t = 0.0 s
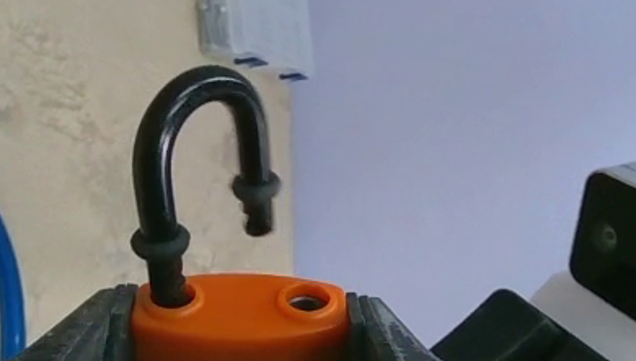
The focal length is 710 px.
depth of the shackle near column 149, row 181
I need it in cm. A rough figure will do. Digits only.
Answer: 12
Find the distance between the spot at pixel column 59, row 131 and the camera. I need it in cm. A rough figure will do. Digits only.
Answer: 43
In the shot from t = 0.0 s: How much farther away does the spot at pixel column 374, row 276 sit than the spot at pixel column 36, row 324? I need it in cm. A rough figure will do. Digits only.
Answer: 42
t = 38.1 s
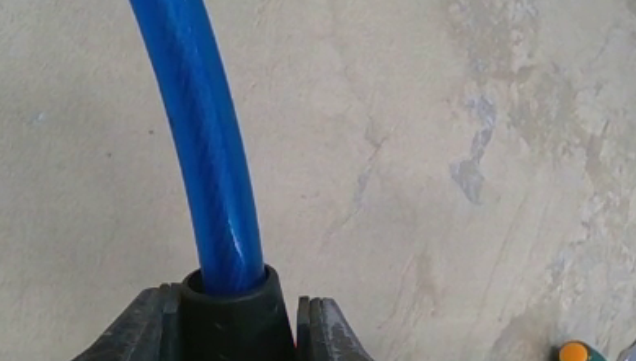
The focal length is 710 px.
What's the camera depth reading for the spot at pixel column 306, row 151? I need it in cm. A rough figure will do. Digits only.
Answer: 30
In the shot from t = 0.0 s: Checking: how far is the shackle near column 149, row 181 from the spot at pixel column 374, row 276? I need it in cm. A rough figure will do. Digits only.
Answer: 71
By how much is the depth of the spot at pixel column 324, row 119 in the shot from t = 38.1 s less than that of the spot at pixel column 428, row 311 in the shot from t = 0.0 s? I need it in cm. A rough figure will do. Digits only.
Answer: 49
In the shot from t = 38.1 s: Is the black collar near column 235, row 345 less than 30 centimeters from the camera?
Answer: yes
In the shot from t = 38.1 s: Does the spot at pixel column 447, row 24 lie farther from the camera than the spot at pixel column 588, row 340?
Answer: no
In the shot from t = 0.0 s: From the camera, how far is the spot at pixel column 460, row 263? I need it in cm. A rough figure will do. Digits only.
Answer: 79
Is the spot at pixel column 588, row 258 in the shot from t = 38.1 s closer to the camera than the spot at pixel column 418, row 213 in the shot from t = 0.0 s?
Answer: yes
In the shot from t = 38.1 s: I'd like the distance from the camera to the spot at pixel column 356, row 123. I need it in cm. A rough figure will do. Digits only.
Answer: 32
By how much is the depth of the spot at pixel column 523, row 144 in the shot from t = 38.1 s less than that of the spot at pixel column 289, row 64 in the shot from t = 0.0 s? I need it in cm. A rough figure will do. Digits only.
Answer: 31
